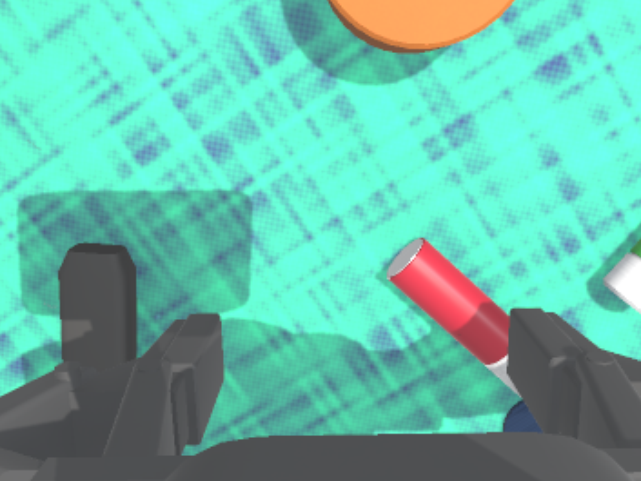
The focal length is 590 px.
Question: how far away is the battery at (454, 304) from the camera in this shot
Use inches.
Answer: Looks like 5.9 inches.

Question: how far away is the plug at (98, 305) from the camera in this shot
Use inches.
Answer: Looks like 6.2 inches.

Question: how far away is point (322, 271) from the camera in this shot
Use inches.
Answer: Looks like 6.5 inches.

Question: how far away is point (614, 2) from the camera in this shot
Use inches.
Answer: Looks like 5.6 inches.

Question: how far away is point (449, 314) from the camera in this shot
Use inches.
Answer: Looks like 5.9 inches.

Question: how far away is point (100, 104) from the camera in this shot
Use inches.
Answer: Looks like 6.1 inches.

